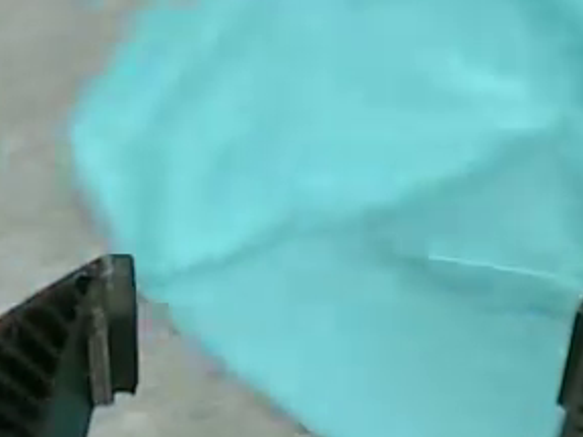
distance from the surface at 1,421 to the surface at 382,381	0.19 meters
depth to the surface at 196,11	0.25 meters
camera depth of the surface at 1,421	0.10 meters
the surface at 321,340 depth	0.27 meters
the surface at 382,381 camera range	0.28 meters
